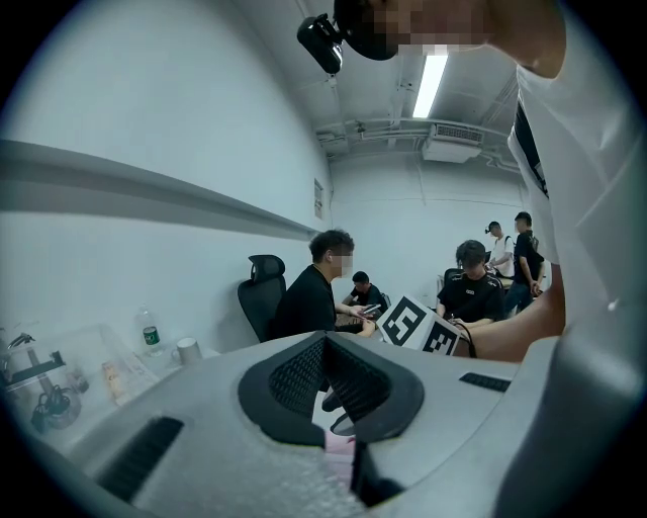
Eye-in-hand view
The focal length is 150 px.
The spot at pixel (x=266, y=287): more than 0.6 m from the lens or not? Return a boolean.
true
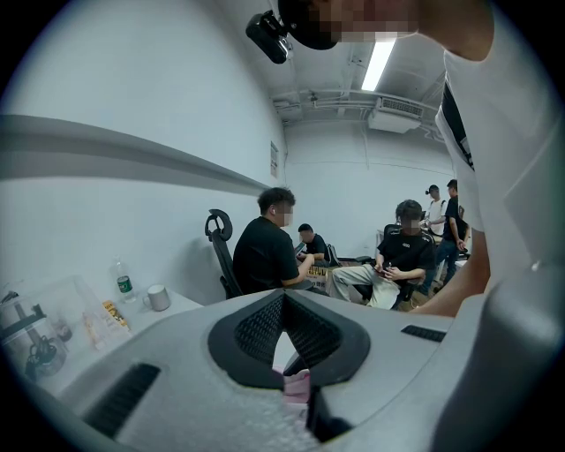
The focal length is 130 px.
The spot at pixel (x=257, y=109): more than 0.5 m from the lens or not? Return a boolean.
true
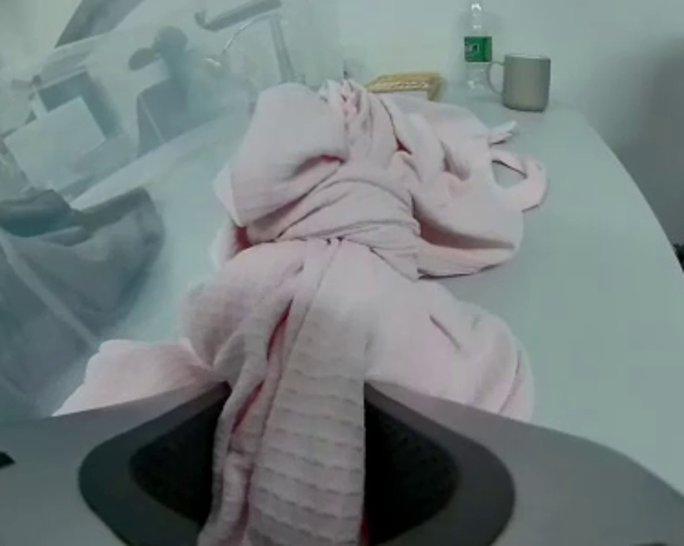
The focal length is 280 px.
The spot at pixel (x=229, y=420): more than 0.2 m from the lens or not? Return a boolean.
false
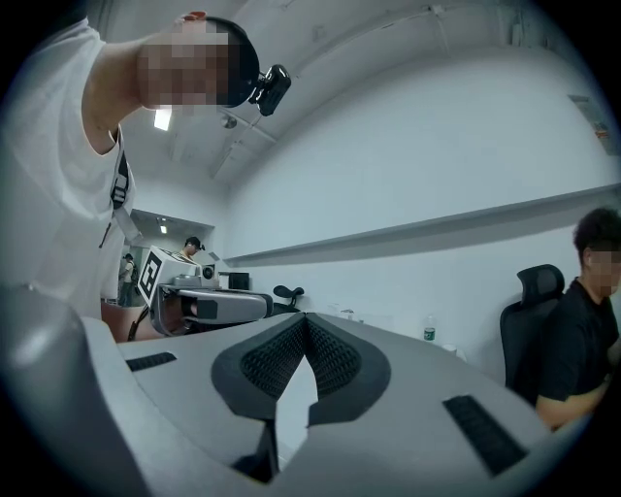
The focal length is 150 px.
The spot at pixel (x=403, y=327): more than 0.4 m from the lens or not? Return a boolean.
true
